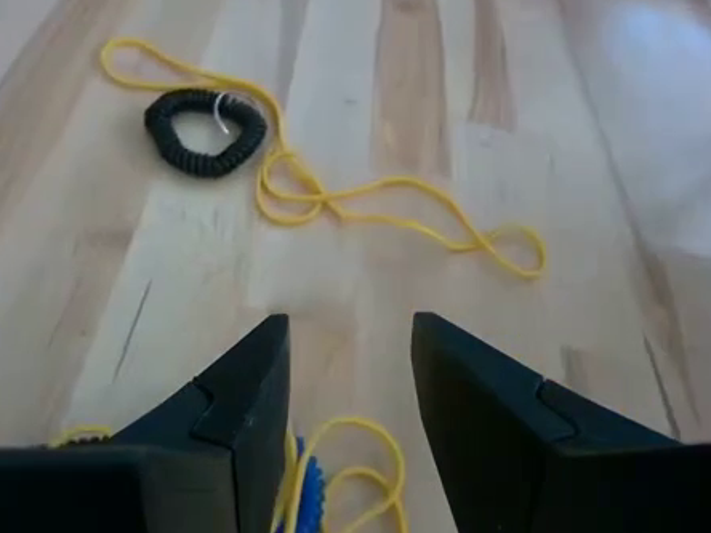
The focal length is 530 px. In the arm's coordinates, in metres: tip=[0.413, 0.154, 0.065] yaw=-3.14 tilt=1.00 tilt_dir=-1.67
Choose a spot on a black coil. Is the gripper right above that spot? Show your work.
Black coil: at (205, 130)
Going straight down, the gripper lands at: (307, 448)
Gap right in the image ≈ -0.049 m
Gap up in the image ≈ 0.136 m
Image right, in the arm's axes = (cos(yaw), sin(yaw)) = (cos(-3.14), sin(-3.14)) = (-1.000, -0.002)
Image up, in the arm's axes = (-sin(yaw), cos(yaw)) = (0.002, -1.000)
Move = gap right × image right + gap up × image up = -0.049 × (-1.000, -0.002) + 0.136 × (0.002, -1.000) = (0.049, -0.136) m
Target = tip + move = (0.413, 0.154) + (0.049, -0.136) = (0.462, 0.018) m
Length of the move = √(0.049² + (-0.136)²) = 0.145 m
Lined up (within 0.02 m)? 0.145 ≥ 0.02, so no
